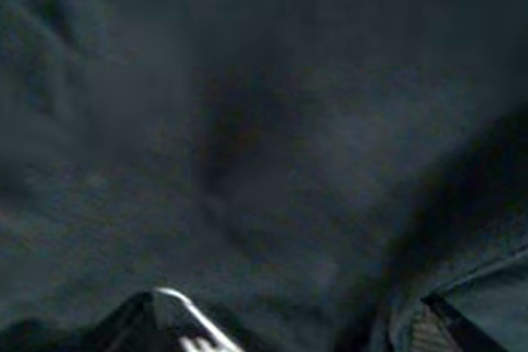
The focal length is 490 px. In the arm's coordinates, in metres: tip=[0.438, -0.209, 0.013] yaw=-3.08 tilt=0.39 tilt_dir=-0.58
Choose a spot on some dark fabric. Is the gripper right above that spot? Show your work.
Dark fabric: at (255, 70)
Where the gripper would land: (309, 274)
Offset right in the image ≈ -0.012 m
Offset up in the image ≈ 0.046 m
Image right, in the arm's axes = (cos(yaw), sin(yaw)) = (cos(-3.08), sin(-3.08)) = (-0.998, -0.062)
Image up, in the arm's axes = (-sin(yaw), cos(yaw)) = (0.062, -0.998)
Move = offset right × image right + offset up × image up = -0.012 × (-0.998, -0.062) + 0.046 × (0.062, -0.998) = (0.015, -0.045) m
Goal = tip + move = (0.438, -0.209) + (0.015, -0.045) = (0.453, -0.254) m
Distance to move = √(0.015² + (-0.045)²) = 0.047 m
Lined up (within 0.02 m)? 0.047 ≥ 0.02, so no
